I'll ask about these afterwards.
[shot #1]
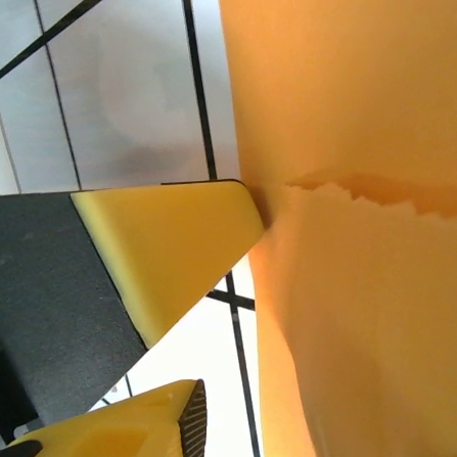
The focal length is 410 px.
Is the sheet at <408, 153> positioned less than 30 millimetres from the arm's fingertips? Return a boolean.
false

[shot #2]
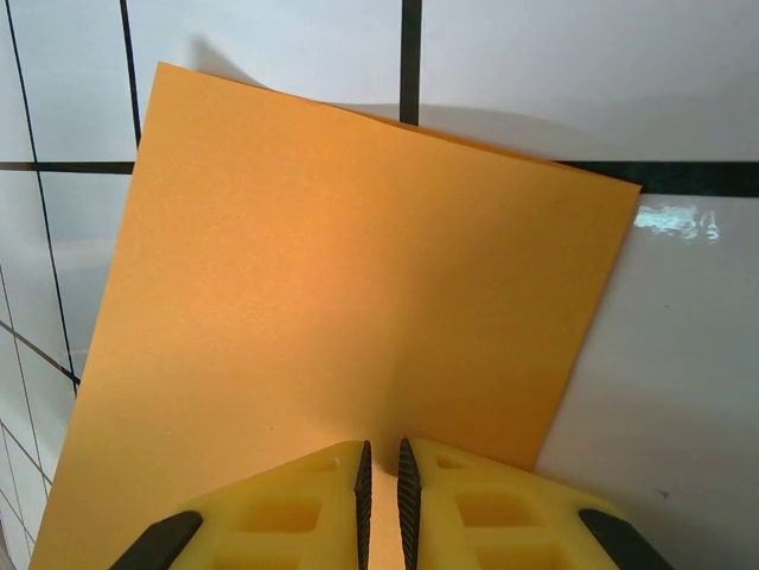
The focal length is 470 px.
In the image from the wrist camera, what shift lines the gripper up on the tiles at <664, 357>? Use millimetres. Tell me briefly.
Translate 35 millimetres to the right and 37 millimetres up.

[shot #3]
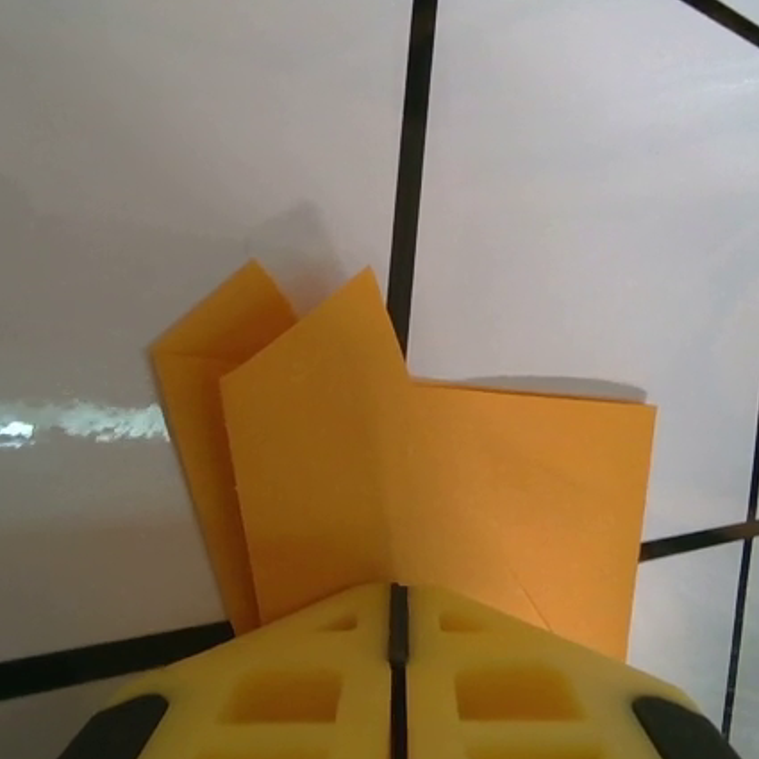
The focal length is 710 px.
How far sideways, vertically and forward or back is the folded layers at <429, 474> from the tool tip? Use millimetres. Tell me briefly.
Looks like 4 millimetres to the right, 17 millimetres up and 9 millimetres forward.

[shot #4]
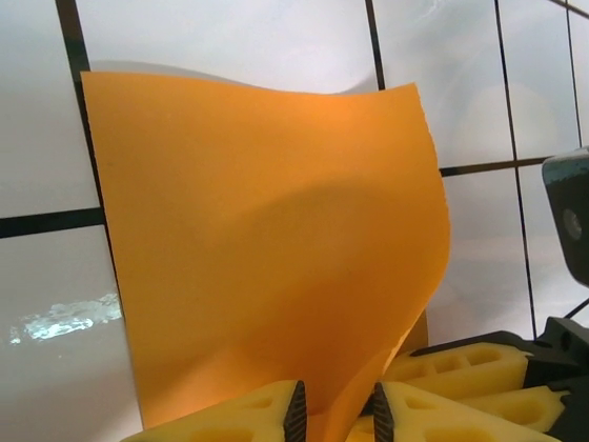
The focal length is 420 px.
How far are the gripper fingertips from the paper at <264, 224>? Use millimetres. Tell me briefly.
Looks like 53 millimetres.

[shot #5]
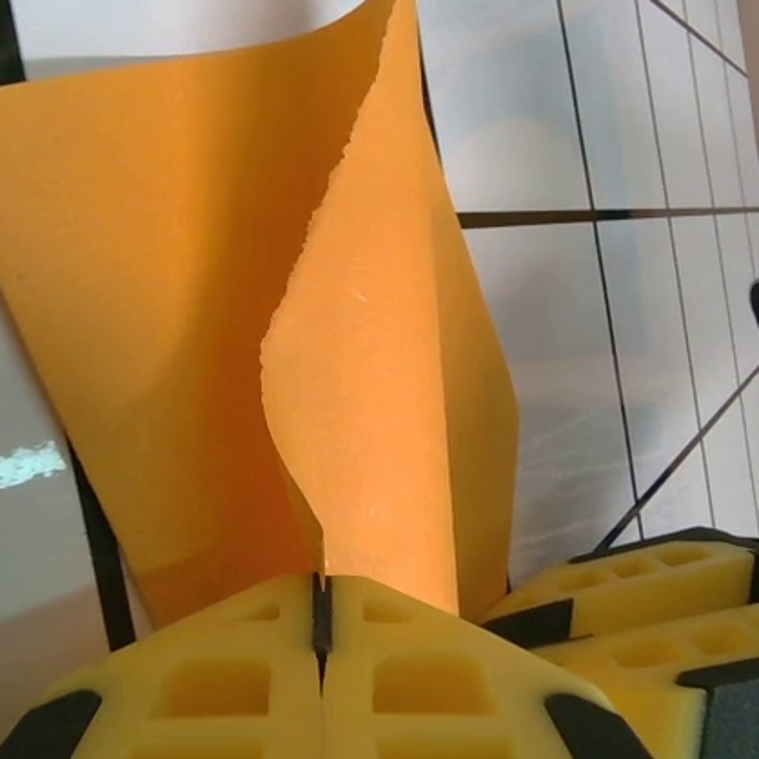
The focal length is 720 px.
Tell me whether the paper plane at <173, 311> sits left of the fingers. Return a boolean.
true

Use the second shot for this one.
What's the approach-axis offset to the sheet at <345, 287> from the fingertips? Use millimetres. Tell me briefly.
About 15 millimetres.

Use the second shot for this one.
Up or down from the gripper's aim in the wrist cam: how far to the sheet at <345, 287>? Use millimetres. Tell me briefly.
Go 32 millimetres up.

